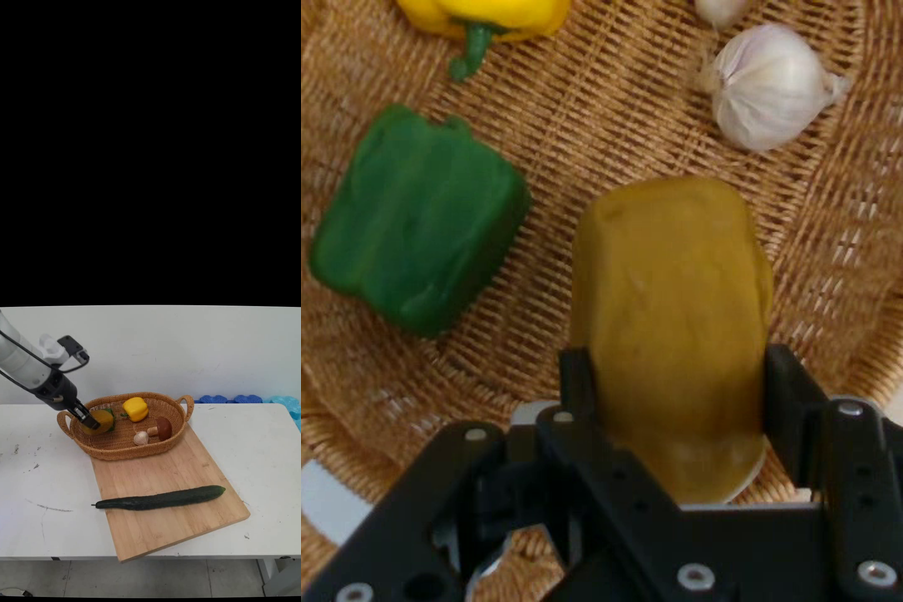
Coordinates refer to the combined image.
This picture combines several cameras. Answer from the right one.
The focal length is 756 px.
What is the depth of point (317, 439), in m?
0.26
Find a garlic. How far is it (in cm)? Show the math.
Position in the image: (768, 81)
Edge pixels: (729, 40), (804, 128)
Size in pixels = √((804 - 729)² + (128 - 40)²) = 116 px
True size ≈ 4.7 cm
Distance = focal length · true size / size in pixels = 756 · 4.7 / 116 = 30.6 cm
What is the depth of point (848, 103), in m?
0.33
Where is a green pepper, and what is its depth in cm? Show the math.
Position in the image: (415, 219)
Edge pixels: (374, 309), (470, 130)
Size in pixels = √((470 - 374)² + (309 - 130)²) = 203 px
True size ≈ 7.5 cm
Distance = focal length · true size / size in pixels = 756 · 7.5 / 203 = 27.9 cm
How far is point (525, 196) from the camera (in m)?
0.30
